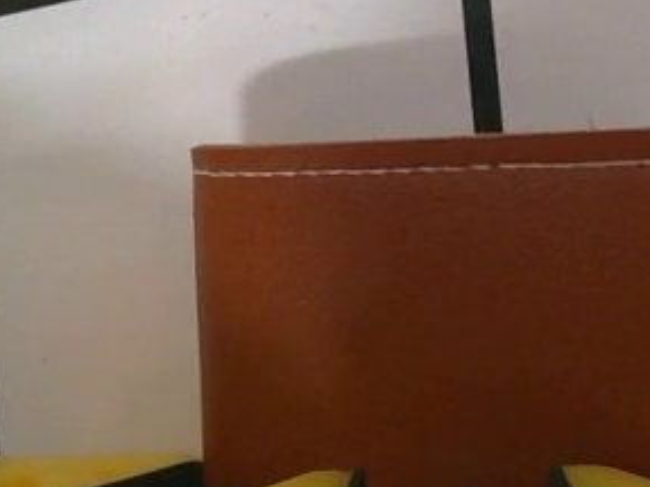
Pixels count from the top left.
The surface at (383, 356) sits 0.103m from the camera.
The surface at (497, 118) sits 0.111m from the camera.
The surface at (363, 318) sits 0.104m from the camera.
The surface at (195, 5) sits 0.133m from the camera.
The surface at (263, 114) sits 0.129m from the camera.
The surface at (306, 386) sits 0.111m from the camera.
